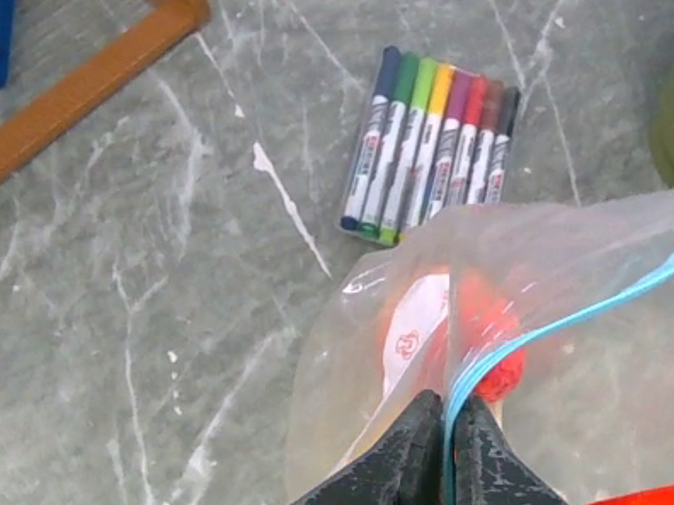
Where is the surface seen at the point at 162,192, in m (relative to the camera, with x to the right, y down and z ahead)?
(-0.100, -0.034, 0.467)

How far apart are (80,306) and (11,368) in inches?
1.81

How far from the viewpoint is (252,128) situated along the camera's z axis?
0.492m

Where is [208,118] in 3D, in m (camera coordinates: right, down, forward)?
(-0.077, -0.083, 0.492)

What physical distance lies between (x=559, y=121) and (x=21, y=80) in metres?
0.345

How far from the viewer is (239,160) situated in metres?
0.482

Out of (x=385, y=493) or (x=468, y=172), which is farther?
(x=468, y=172)

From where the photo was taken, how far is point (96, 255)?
44.7 cm

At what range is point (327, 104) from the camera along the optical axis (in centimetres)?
50.7

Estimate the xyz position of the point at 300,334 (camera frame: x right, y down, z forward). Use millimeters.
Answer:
(-20, 48, 441)

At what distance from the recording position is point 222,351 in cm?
43.1

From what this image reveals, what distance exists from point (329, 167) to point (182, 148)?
0.088 meters

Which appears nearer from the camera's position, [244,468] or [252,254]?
[244,468]

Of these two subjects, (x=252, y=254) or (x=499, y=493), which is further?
(x=252, y=254)

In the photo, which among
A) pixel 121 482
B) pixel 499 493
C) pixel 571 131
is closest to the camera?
pixel 499 493

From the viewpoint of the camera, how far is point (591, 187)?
1.662 ft

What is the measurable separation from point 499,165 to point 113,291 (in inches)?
9.84

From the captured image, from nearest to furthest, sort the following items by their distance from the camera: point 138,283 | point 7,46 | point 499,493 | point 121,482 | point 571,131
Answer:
1. point 499,493
2. point 121,482
3. point 138,283
4. point 7,46
5. point 571,131

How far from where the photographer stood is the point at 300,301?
448 mm

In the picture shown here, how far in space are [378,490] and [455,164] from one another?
410 millimetres

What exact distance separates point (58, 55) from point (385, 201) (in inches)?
8.41

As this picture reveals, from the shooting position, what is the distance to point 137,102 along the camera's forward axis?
0.490 meters

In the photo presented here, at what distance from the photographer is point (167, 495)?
39.7cm
